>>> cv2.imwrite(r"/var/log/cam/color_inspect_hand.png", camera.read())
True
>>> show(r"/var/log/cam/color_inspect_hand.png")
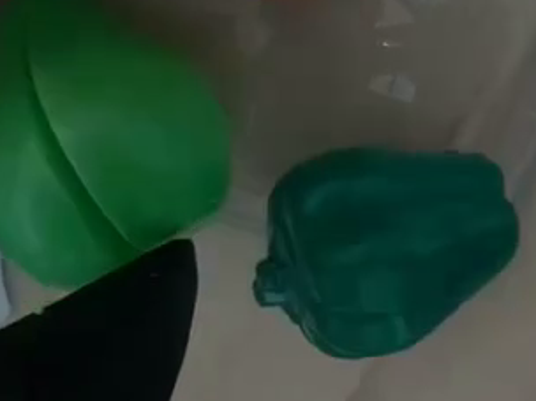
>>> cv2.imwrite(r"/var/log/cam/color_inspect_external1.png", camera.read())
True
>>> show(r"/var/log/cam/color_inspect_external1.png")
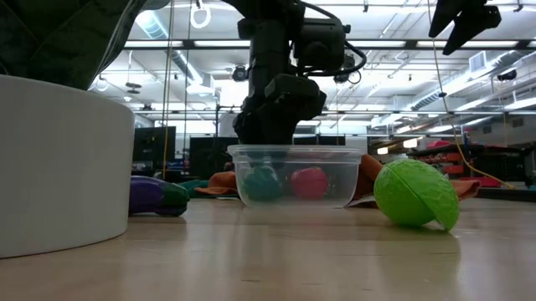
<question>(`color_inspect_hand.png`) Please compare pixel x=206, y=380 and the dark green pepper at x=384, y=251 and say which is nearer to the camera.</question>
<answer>the dark green pepper at x=384, y=251</answer>
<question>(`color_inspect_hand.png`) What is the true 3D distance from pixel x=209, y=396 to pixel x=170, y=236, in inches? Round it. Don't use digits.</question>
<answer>four inches</answer>
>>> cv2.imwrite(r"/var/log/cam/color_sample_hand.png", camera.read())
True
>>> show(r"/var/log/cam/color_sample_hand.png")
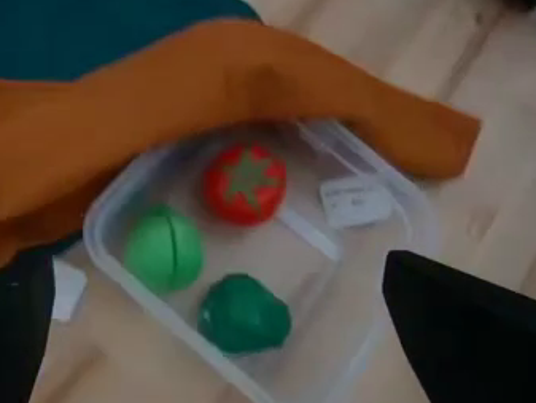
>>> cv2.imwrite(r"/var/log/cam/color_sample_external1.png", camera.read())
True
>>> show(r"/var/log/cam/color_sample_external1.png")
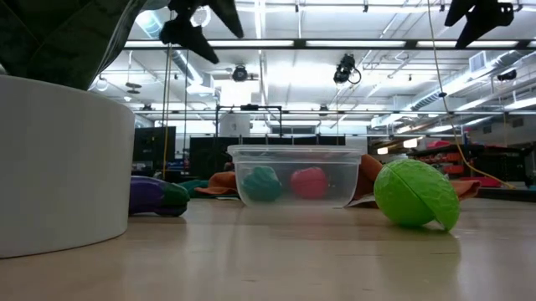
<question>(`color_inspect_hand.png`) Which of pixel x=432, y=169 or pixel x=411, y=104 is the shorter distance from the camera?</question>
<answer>pixel x=432, y=169</answer>
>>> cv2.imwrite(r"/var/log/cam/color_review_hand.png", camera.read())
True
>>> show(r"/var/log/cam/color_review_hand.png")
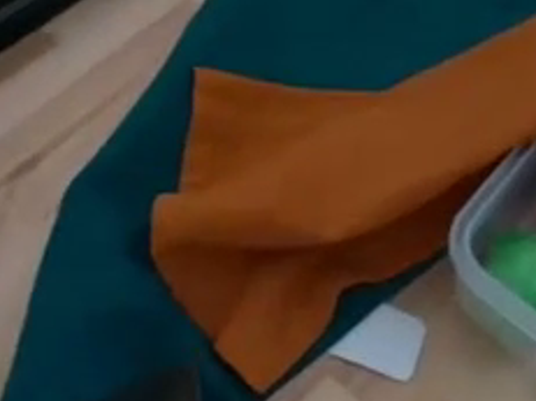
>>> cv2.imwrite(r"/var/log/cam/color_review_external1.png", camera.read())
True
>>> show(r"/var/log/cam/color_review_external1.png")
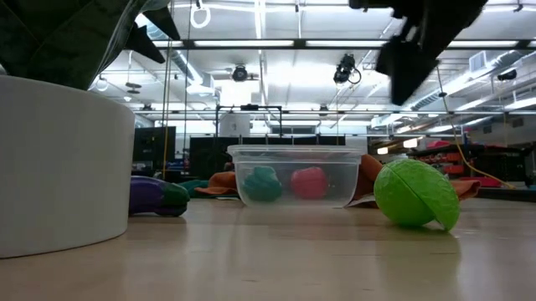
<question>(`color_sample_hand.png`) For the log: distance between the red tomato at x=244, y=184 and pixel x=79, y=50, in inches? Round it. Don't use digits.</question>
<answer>seven inches</answer>
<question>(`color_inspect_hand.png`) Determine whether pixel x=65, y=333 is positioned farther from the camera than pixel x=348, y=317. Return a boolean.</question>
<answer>false</answer>
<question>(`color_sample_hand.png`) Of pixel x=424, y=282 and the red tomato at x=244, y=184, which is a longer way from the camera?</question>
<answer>the red tomato at x=244, y=184</answer>
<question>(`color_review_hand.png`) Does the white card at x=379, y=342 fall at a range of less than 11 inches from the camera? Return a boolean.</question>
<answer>false</answer>
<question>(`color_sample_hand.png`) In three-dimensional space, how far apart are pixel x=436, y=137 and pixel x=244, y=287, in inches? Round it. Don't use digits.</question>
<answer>eight inches</answer>
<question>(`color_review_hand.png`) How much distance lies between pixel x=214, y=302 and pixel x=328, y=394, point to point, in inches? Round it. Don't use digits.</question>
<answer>three inches</answer>
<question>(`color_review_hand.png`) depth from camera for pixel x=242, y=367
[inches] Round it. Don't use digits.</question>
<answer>fourteen inches</answer>
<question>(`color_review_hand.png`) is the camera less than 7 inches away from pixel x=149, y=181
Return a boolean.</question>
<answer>false</answer>
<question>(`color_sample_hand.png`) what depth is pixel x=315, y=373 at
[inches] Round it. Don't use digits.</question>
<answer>fourteen inches</answer>
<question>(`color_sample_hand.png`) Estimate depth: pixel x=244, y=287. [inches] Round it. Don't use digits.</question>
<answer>twelve inches</answer>
